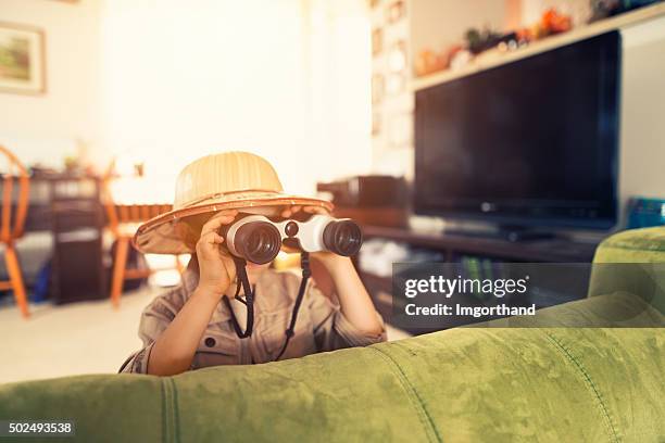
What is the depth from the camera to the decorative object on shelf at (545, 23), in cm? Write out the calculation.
Opposite edges: (515, 31), (571, 18)
Actual size across the line of sight ≈ 25.3 cm
Size in the image = sqrt((571 - 515)^2 + (31 - 18)^2) = 57 px
Focal length ≈ 500 px
Distance from the camera = focal length * actual size / size in the image = 500 * 25.3 / 57 = 221.9 cm
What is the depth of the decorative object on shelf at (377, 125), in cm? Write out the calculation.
Opposite edges: (377, 112), (376, 136)
Actual size across the line of sight ≈ 16.8 cm
Size in the image = sqrt((377 - 376)^2 + (136 - 112)^2) = 24 px
Distance from the camera = focal length * actual size / size in the image = 500 * 16.8 / 24 = 350.0 cm
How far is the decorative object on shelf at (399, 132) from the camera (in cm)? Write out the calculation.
Opposite edges: (399, 112), (399, 147)
Actual size across the line of sight ≈ 22.6 cm
Size in the image = 147 - 112 = 35 px
Distance from the camera = focal length * actual size / size in the image = 500 * 22.6 / 35 = 322.9 cm
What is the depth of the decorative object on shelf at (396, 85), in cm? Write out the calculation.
Opposite edges: (396, 72), (396, 95)
Actual size across the line of sight ≈ 14.9 cm
Size in the image = 95 - 72 = 23 px
Distance from the camera = focal length * actual size / size in the image = 500 * 14.9 / 23 = 323.9 cm
